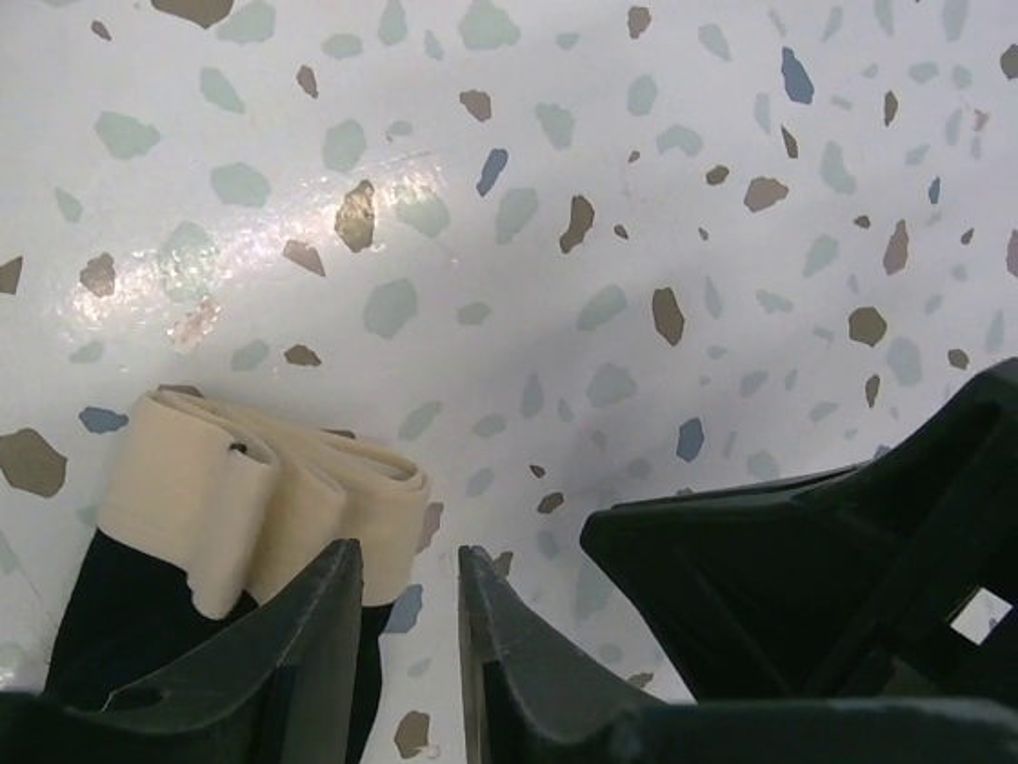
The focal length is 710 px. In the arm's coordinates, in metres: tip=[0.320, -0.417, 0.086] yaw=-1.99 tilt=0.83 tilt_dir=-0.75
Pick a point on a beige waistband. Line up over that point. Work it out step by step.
Beige waistband: at (228, 492)
Where the gripper would land: (364, 526)
Offset right in the picture ≈ -0.034 m
Offset up in the picture ≈ 0.011 m
Picture right, in the arm's axes = (cos(yaw), sin(yaw)) = (cos(-1.99), sin(-1.99)) = (-0.407, -0.913)
Picture up, in the arm's axes = (-sin(yaw), cos(yaw)) = (0.913, -0.407)
Move = offset right × picture right + offset up × picture up = -0.034 × (-0.407, -0.913) + 0.011 × (0.913, -0.407) = (0.024, 0.027) m
Target = tip + move = (0.320, -0.417) + (0.024, 0.027) = (0.344, -0.390) m
Length of the move = √(0.024² + 0.027²) = 0.036 m
Lined up to begin with (within 0.02 m)? 0.036 ≥ 0.02, so no
